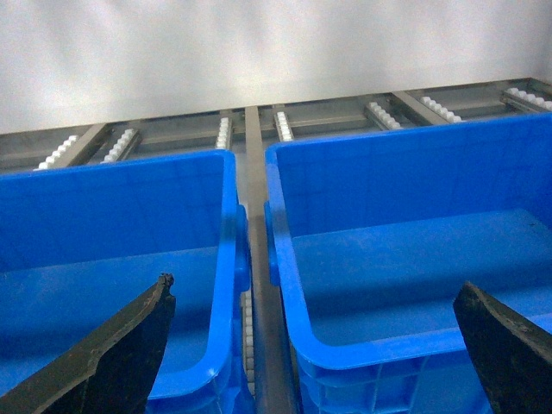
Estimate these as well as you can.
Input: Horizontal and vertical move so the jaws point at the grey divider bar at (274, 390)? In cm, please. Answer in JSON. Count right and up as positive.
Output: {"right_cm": -2.1, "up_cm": -25.7}
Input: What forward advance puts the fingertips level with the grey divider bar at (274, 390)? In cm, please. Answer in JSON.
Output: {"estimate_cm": 13.6}
